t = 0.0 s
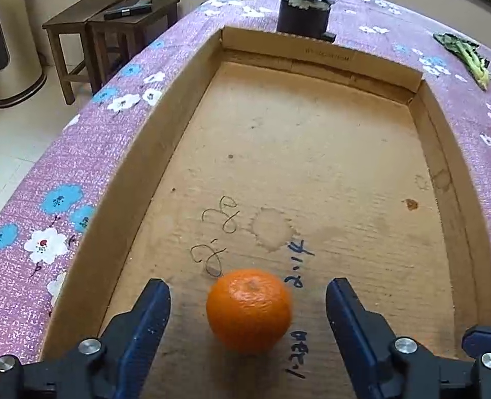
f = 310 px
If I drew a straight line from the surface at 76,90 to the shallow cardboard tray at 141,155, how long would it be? approx 1.671 meters
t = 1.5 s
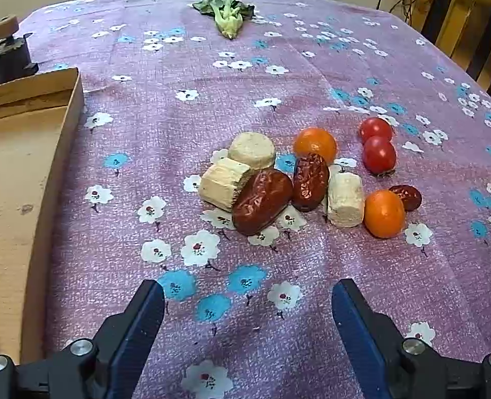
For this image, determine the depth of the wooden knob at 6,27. Roughly 0.249 meters from the viewpoint.
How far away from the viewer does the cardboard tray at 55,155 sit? The depth is 0.183 meters.
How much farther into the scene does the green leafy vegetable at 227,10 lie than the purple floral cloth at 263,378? About 0.282 meters further away.
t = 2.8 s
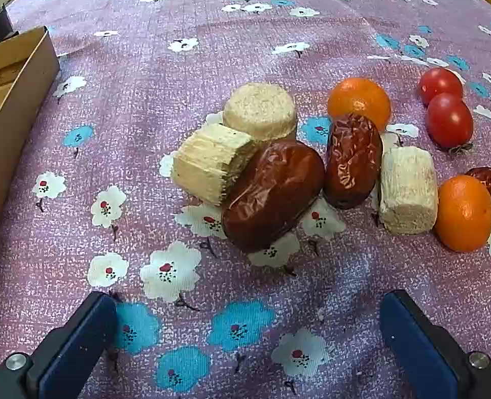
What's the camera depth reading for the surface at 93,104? Roughly 0.180 meters.
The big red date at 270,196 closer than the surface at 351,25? yes
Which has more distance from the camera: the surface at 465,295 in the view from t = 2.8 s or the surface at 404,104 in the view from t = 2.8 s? The surface at 404,104 in the view from t = 2.8 s lies farther out.
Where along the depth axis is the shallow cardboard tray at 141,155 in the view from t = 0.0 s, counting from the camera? Roughly 0.164 meters.
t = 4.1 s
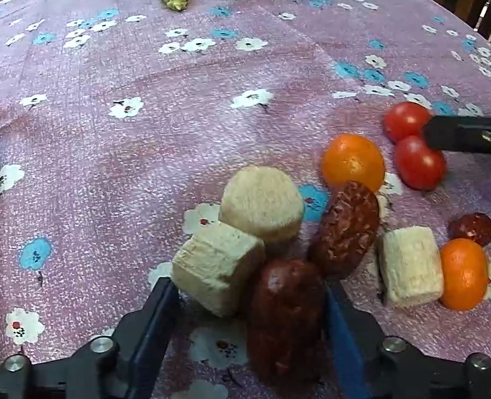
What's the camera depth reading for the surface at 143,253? The camera is 0.132 meters from the surface at 143,253.
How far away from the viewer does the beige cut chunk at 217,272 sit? About 0.102 meters.
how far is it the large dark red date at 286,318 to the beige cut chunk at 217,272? That's roughly 0.027 meters.
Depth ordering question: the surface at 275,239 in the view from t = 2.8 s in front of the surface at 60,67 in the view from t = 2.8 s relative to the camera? yes
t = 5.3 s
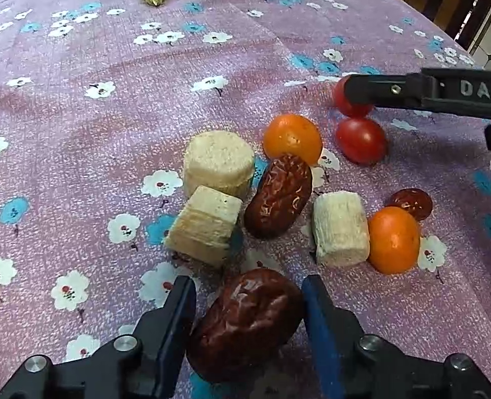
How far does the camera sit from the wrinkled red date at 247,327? Around 0.097 meters.
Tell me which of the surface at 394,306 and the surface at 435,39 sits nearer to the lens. The surface at 394,306, I think.
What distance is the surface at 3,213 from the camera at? It's about 0.137 meters away.
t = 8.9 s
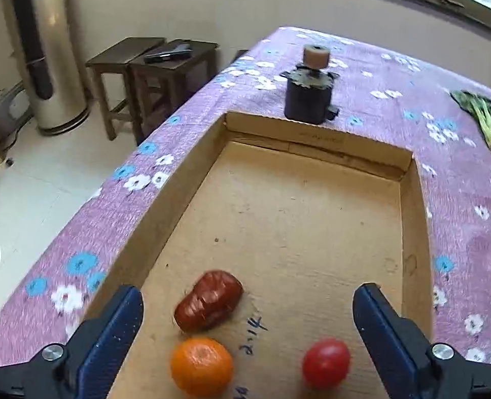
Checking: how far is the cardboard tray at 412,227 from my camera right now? Roughly 0.240 meters from the viewpoint.
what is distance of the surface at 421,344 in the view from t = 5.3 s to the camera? Roughly 0.130 meters from the viewpoint.
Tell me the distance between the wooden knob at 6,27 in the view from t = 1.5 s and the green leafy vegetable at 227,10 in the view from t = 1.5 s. Roughly 0.325 meters in a straight line.
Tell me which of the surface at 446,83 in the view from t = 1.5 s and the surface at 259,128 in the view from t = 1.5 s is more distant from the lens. The surface at 446,83 in the view from t = 1.5 s is further.
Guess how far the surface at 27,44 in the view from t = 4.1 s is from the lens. About 0.246 meters.
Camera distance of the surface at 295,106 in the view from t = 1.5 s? I'd say 0.294 meters.
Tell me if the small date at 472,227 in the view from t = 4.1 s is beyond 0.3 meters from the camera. no
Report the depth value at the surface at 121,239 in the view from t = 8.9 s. About 0.236 meters.
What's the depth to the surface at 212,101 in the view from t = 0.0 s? That's 0.242 meters.
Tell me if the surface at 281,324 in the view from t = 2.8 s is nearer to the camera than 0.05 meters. no
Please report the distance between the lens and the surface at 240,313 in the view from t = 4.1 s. Maybe 0.118 meters.
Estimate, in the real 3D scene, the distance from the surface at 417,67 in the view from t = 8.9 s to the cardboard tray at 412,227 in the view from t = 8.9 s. The distance is about 0.490 meters.
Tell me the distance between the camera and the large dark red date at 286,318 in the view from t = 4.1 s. The large dark red date at 286,318 in the view from t = 4.1 s sits about 0.096 meters away.
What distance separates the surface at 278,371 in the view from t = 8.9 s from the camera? Somewhere near 0.176 meters.
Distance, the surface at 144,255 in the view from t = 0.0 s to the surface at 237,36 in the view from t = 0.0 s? Close to 0.214 meters.
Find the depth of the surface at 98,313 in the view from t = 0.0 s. It's about 0.129 meters away.
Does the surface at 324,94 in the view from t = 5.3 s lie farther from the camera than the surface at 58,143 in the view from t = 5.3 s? yes
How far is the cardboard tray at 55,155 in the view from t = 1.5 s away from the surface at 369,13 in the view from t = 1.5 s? Estimated: 0.740 meters.
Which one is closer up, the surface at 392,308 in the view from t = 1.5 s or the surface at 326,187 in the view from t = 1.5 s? Closer: the surface at 392,308 in the view from t = 1.5 s
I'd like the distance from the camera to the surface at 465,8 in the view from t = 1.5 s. Roughly 0.923 meters from the viewpoint.
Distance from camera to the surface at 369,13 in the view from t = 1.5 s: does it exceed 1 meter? no
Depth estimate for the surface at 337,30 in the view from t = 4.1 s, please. Depth: 0.274 meters.
